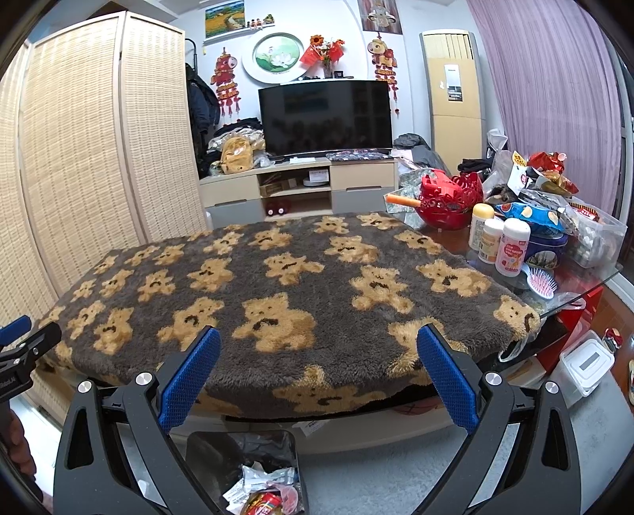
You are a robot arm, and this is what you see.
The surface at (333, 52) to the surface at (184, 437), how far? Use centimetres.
248.8
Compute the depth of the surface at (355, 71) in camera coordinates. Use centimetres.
167.9
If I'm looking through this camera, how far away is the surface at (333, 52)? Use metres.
1.494
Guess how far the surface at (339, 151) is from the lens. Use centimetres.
188.5
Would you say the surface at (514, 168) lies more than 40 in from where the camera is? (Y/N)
N.
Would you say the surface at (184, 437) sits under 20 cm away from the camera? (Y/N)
N.
